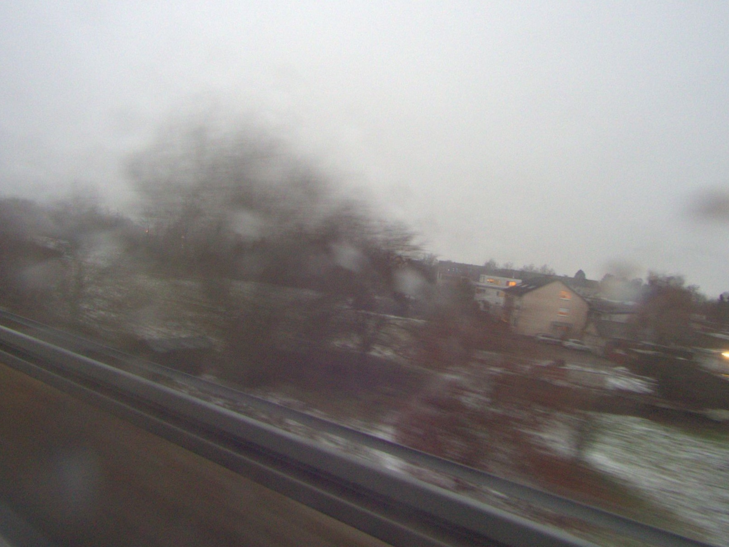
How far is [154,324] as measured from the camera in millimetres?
11249

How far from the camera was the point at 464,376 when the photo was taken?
42.4 feet

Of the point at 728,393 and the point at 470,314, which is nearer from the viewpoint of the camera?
the point at 470,314

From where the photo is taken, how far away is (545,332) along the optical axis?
38.8 feet

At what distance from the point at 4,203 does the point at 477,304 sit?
859 inches

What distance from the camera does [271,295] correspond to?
1002 cm

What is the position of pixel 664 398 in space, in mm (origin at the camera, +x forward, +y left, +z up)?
(38145, -25351, -10177)

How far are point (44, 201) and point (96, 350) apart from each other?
32.2ft

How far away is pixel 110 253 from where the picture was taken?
23.3 meters

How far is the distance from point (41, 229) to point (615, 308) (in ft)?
91.6

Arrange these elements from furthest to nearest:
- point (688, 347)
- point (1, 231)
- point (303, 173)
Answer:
1. point (688, 347)
2. point (1, 231)
3. point (303, 173)

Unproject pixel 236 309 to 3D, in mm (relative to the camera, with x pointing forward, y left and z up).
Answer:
(11083, 3184, -855)

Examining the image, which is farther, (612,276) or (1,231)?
(612,276)

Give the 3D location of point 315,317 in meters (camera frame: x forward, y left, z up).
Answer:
(9.66, 1.05, -0.90)

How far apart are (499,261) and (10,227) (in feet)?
67.7

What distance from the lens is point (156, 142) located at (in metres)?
9.98

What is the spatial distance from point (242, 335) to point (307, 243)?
282 cm

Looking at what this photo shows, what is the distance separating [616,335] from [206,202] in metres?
21.4

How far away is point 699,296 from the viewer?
4118cm

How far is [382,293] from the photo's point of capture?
10593 mm

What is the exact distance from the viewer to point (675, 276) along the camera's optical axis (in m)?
78.5

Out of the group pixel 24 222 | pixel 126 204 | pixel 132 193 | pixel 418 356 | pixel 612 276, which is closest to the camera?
pixel 132 193

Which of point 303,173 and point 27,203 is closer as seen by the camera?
point 303,173
